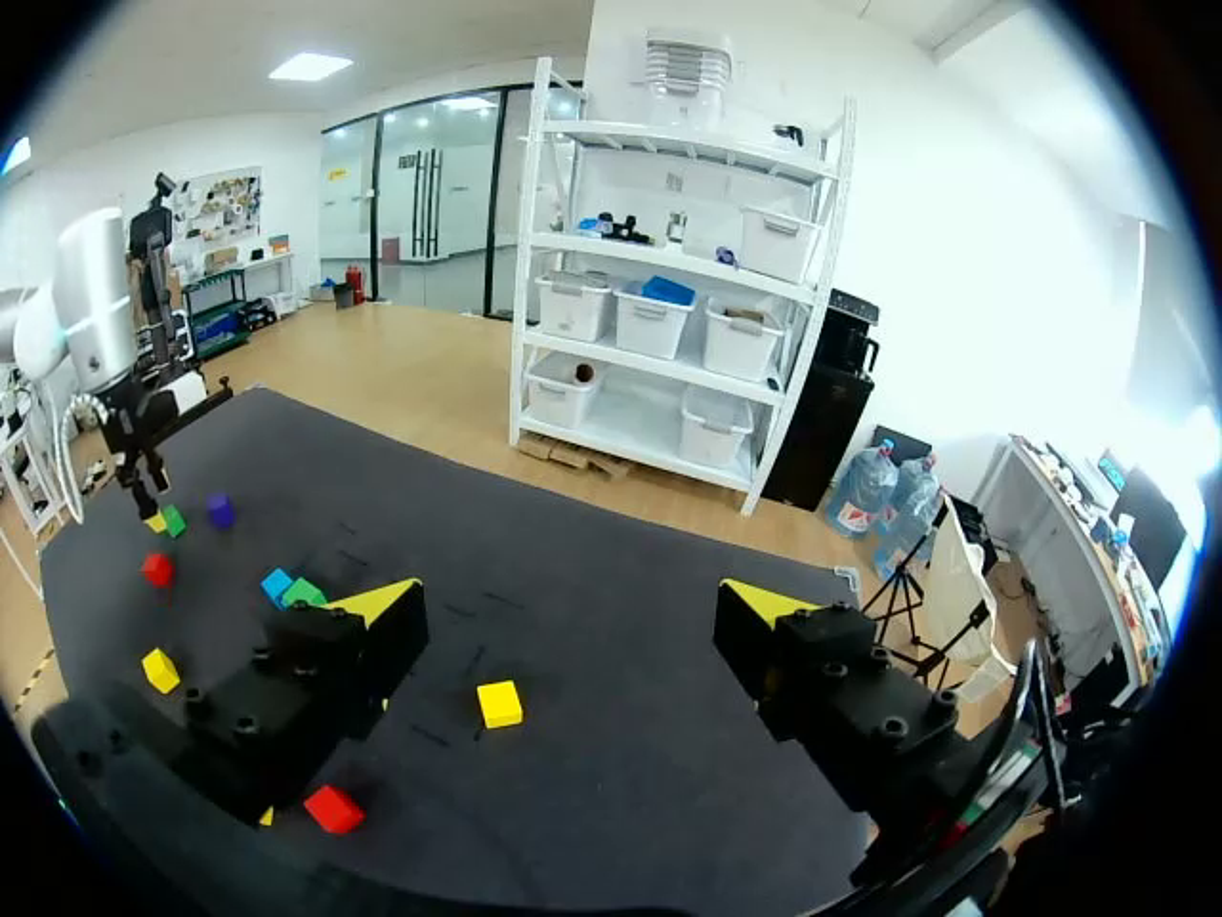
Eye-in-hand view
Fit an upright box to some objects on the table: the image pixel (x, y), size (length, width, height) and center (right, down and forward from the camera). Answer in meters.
1. yellow cube: [499, 702], [0.033, 0.031, 0.032], [-0.085, 0.205, 0.273] m

